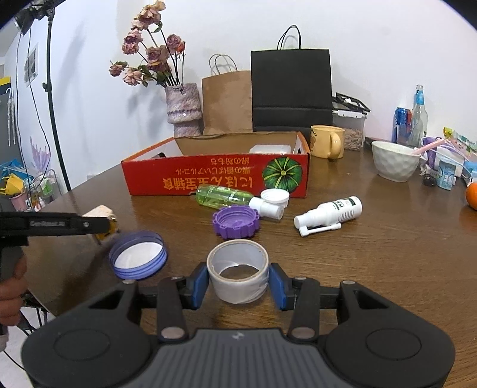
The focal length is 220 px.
> Suppose a gust pushed the blue lid rightward in the camera's view. Would that bring it nearer to the white spray bottle seen at (331, 213) side to side?
yes
> In the picture, if the white spray bottle seen at (331, 213) slid a little to the left, would the sideways gap between the white spray bottle seen at (331, 213) and the blue lid widen?
no
